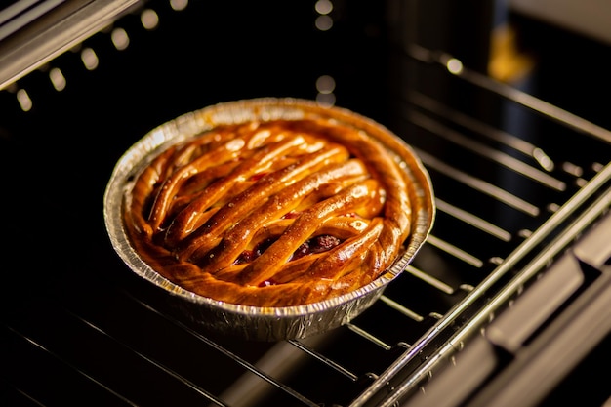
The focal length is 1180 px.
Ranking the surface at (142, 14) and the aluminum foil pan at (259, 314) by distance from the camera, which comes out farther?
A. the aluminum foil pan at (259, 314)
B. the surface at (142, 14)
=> B. the surface at (142, 14)
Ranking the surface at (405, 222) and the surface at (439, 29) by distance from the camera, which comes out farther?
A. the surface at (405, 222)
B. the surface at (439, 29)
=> B. the surface at (439, 29)
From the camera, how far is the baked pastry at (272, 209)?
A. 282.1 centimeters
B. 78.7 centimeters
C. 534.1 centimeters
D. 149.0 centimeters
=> B. 78.7 centimeters
